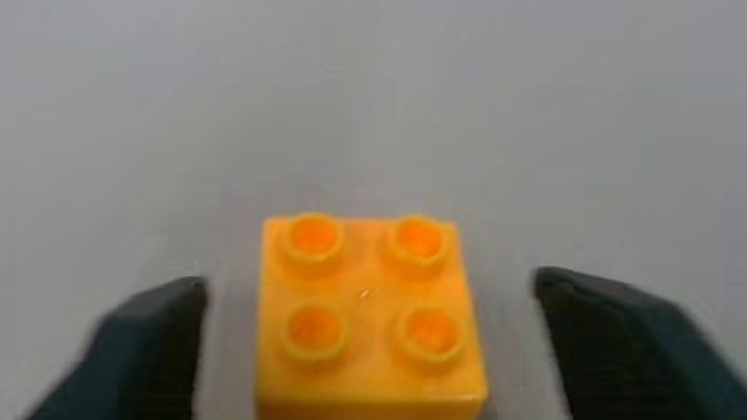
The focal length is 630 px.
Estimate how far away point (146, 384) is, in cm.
7.2
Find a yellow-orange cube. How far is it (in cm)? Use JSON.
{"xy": [371, 375], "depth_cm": 8.9}
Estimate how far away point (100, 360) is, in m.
0.07
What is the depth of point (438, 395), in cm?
8.7
